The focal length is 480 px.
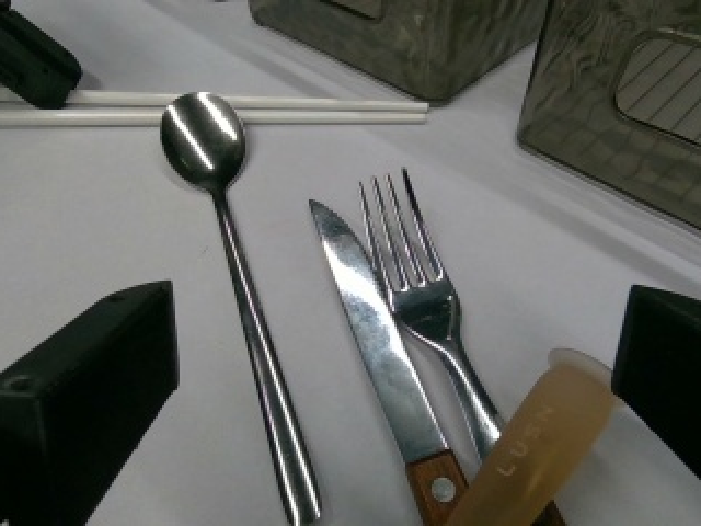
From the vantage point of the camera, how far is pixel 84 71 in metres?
0.27

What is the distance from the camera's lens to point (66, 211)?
0.20 m

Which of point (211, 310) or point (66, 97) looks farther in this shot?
point (66, 97)

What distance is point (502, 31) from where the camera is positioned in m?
0.23

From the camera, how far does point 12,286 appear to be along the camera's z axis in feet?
0.57

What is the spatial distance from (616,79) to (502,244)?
0.07 meters

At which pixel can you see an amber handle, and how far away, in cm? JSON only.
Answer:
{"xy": [526, 437], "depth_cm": 11.0}

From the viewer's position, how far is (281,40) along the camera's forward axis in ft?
0.92

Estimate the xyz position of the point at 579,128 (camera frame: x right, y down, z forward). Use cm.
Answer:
(8.9, -5.2, 18.5)

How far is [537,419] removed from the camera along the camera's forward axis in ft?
0.37

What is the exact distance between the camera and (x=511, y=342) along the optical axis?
5.91 inches

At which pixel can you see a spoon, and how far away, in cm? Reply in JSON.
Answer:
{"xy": [204, 136], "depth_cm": 20.5}

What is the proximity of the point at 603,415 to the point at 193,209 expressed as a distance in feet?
0.53

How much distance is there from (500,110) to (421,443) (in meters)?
0.16

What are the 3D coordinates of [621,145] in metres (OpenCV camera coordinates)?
(0.100, -0.043, 0.177)

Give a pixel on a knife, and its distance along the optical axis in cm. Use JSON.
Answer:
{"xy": [364, 296], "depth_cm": 16.1}

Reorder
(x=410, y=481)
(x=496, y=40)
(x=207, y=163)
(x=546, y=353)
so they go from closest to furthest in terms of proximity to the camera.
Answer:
(x=410, y=481), (x=546, y=353), (x=207, y=163), (x=496, y=40)

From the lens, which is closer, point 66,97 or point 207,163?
point 207,163

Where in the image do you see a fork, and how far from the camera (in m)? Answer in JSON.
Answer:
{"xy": [419, 264], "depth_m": 0.170}

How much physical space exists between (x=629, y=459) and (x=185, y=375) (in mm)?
129

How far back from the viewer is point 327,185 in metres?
0.20
